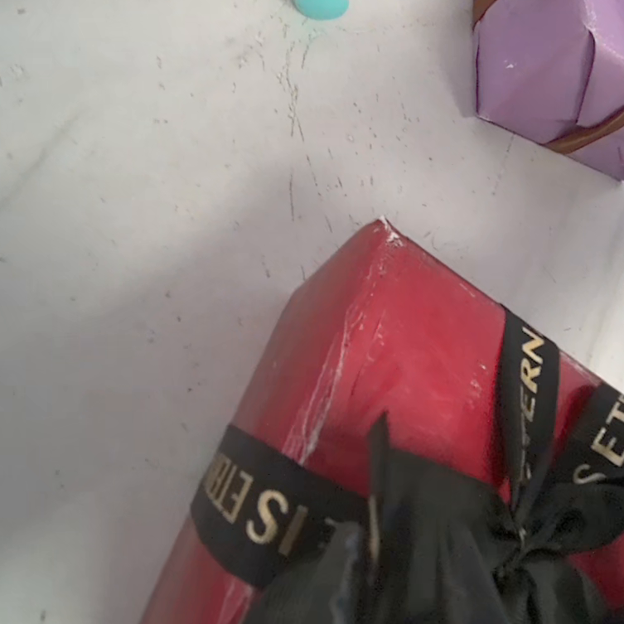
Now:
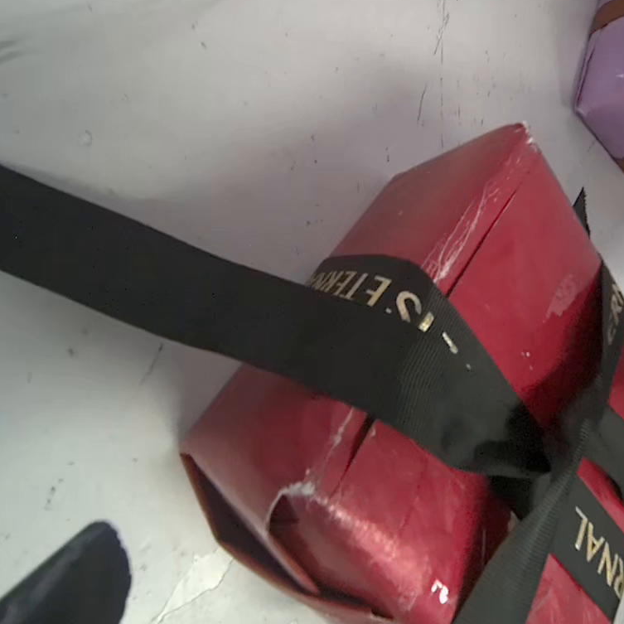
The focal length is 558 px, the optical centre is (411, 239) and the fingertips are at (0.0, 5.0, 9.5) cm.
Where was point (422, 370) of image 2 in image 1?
[292, 603]
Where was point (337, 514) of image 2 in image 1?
out of view
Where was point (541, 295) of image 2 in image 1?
[447, 395]
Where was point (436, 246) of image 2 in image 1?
[298, 415]
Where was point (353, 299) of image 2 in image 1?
[221, 509]
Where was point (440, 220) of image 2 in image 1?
[305, 372]
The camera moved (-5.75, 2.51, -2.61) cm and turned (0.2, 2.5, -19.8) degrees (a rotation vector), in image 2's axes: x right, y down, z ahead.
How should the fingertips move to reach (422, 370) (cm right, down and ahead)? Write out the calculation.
In image 1: (292, 603)
Lens distortion: small
Corrected for the turn = (292, 603) rotated by (-0.2, -2.5, 19.8) degrees = (147, 544)
Shift in x = 147 − 422 = -275 px
Pixels from centre = 147 − 411 = -264 px
Depth = (focal length × move right − pixels from centre × move ahead) ÷ shift = (558 × (-5.75) − (-264) × (-2.61)) ÷ (-275) = (-3208.5 − 689.04) ÷ (-275) = -3897.54 ÷ (-275) = 14.2 cm
Right of the camera ≈ 0.3 cm
Down from the camera ≈ 3.1 cm
From the fingertips = (right, down, depth) − fingertips = (0.3, 3.1, 14.2) − (0.0, 5.0, 9.5) = (0.3, -1.9, 4.7) cm
Between the fingers? no
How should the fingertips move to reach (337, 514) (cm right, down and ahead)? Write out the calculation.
In image 1: out of view, so can't triangulate
Depth ≈ 12.6 cm
Right of the camera ≈ -1.7 cm
Down from the camera ≈ 5.8 cm
From the fingertips = (right, down, depth) − fingertips = (-1.7, 5.8, 12.6) − (0.0, 5.0, 9.5) = (-1.7, 0.8, 3.1) cm
Between the fingers? no
